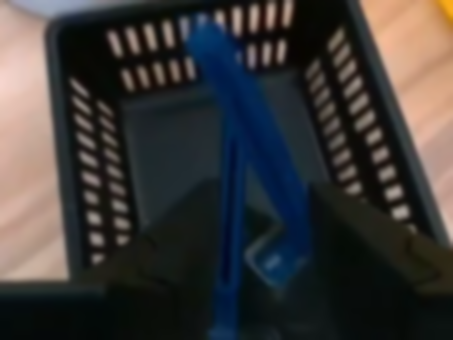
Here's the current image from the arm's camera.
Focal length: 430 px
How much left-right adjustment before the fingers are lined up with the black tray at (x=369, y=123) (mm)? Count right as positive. 41
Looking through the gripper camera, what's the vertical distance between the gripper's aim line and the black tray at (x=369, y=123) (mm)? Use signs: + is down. -4
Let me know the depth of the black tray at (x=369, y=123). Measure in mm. 153
